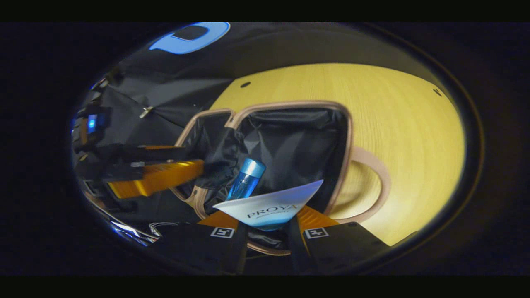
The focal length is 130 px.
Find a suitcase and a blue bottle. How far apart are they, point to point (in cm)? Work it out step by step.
Suitcase: at (298, 136), depth ≈ 24.5 cm
Blue bottle: at (246, 180), depth ≈ 23.1 cm
Offset in the image plane ≈ 14.0 cm
Depth offset = 24.5 - 23.1 = 1.4 cm
Distance = √(offset in the image plane² + depth offset²) = √(14.0² + 1.4²) = 14.1 cm
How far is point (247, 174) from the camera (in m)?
0.231
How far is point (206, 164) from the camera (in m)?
0.242
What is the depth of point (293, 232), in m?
0.080
